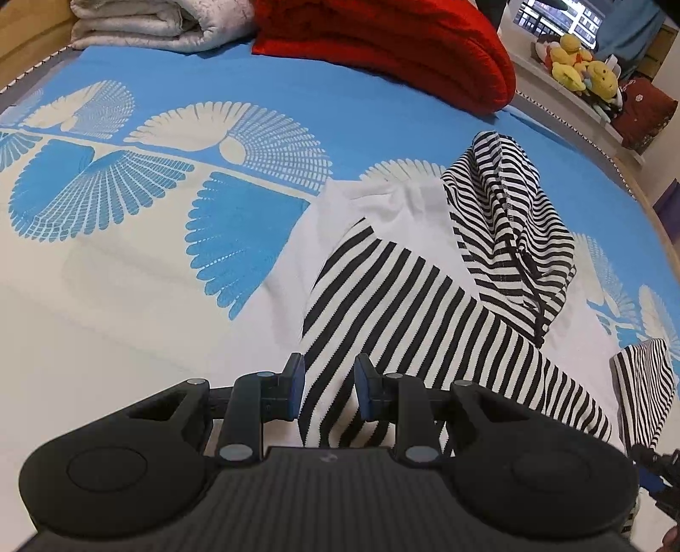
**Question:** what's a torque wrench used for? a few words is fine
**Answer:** tightening bolts to a set torque

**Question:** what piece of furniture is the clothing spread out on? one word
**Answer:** bed

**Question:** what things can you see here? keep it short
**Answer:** striped hooded top, folded blankets, patterned sheet, plush toys, black gripper

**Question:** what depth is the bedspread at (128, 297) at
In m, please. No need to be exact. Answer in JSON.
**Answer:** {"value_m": 0.22}

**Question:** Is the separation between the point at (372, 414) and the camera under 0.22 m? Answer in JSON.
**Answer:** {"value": true}

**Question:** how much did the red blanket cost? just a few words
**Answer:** can't tell from the photo

